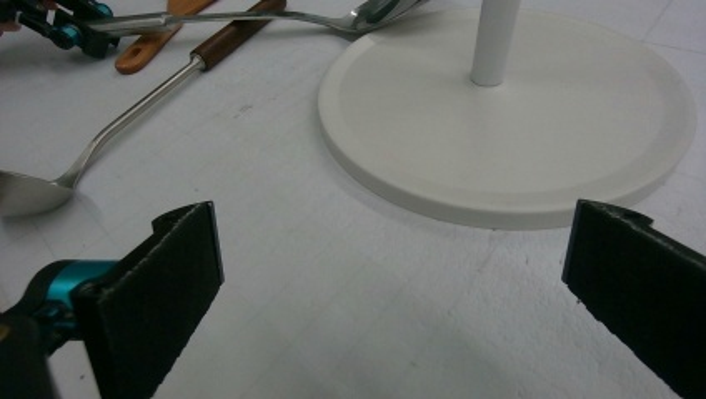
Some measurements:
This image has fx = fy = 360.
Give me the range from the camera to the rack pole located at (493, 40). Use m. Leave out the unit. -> 0.195
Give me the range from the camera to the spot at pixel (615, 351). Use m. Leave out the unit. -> 0.122
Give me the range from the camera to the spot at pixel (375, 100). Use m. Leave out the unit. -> 0.217
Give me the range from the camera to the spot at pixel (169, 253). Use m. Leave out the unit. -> 0.070
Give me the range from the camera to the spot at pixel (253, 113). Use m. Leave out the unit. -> 0.243
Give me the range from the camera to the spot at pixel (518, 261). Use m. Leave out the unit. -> 0.149
